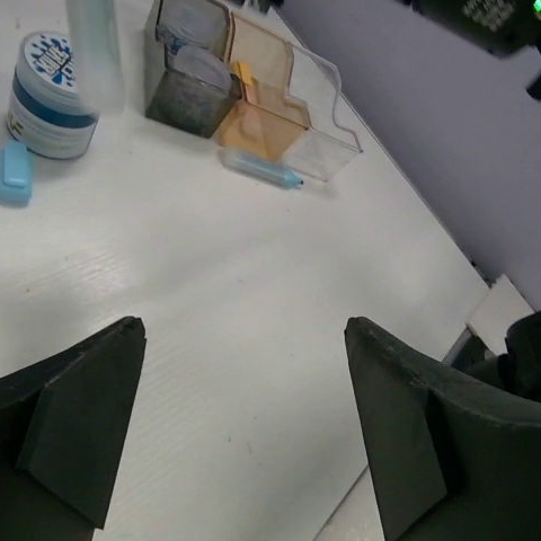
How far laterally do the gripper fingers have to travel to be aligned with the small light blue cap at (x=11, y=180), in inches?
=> Should be 6.6 inches left.
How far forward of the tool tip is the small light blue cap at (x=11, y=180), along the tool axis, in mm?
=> The small light blue cap at (x=11, y=180) is 162 millimetres ahead.
